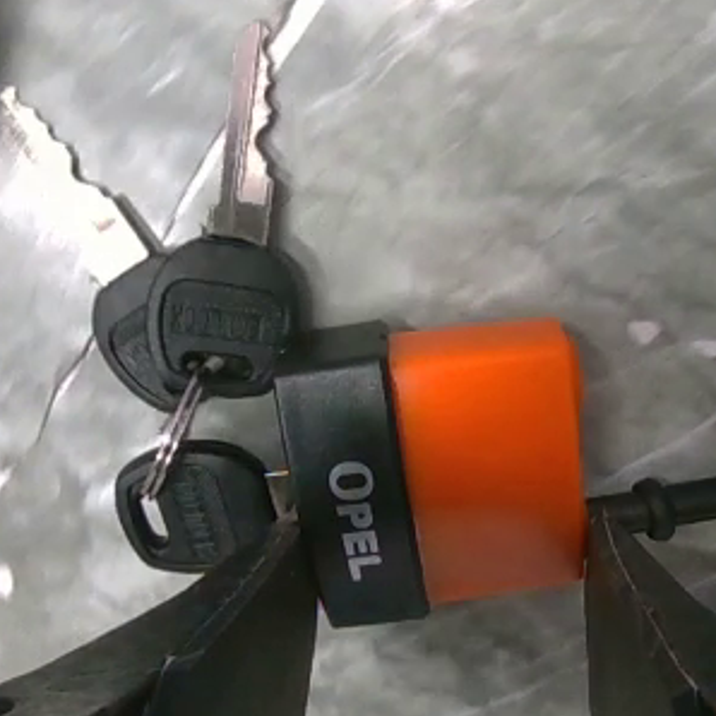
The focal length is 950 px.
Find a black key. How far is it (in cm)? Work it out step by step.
Position in the image: (227, 294)
Opposite edges: (215, 394), (232, 239)
Apparent span = sqrt((232 - 215)^2 + (394 - 239)^2) = 156 px
Physical span ≈ 2.3 cm
Depth = focal length * physical span / apparent span = 950 * 2.3 / 156 = 14.0 cm
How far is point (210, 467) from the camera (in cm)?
14.0
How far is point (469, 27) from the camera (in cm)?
13.5
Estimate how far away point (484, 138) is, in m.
0.14
